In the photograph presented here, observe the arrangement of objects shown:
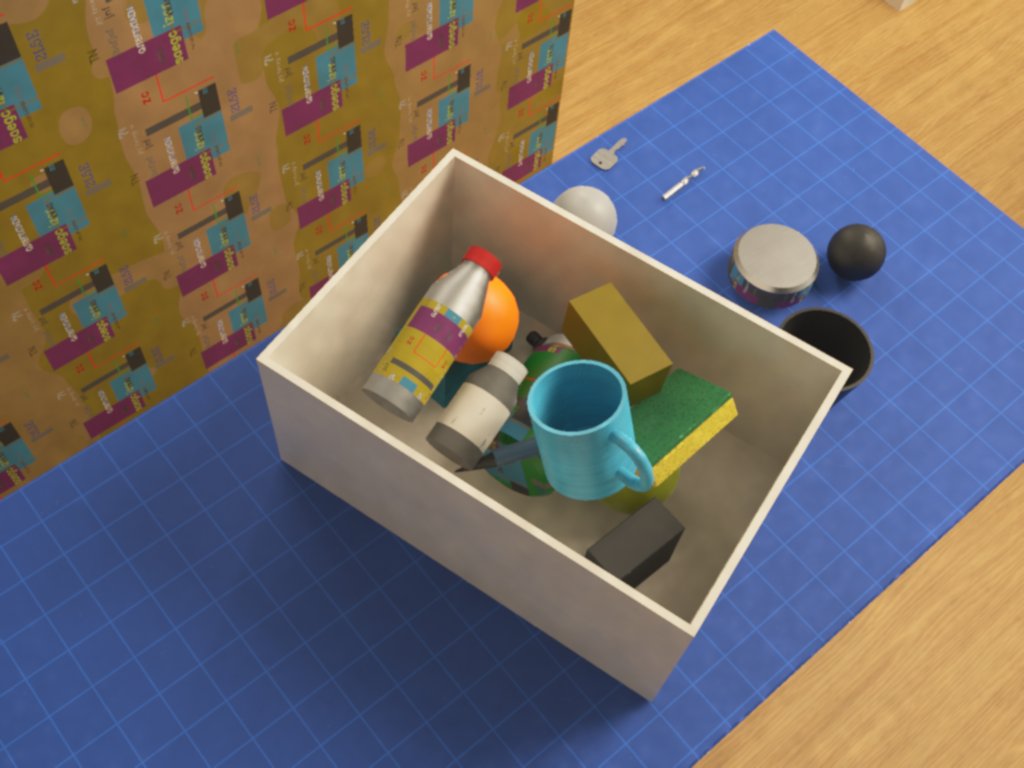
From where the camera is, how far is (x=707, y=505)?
1.01 metres

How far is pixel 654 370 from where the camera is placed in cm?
89.4

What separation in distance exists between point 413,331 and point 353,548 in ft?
0.70

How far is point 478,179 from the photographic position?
98.2cm

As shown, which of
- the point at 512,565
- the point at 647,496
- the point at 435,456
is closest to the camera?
the point at 512,565

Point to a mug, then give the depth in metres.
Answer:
[593,450], 0.825 metres

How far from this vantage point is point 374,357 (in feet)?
3.48

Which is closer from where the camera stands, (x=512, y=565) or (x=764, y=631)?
(x=512, y=565)

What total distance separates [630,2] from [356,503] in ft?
6.13

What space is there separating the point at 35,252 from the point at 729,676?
2.861ft

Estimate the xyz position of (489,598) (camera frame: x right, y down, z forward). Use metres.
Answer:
(-0.019, 0.180, 0.957)

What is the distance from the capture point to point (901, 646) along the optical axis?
182.8cm

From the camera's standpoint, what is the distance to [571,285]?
3.345 ft

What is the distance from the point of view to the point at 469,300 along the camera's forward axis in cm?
88.5

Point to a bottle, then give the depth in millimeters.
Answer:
[433,336], 874 millimeters

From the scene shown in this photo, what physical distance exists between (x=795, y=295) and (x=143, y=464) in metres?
0.63

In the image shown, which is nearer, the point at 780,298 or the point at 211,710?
the point at 211,710

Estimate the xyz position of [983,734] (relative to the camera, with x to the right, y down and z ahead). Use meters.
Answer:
(0.729, 0.542, 1.765)

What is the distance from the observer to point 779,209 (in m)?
1.19
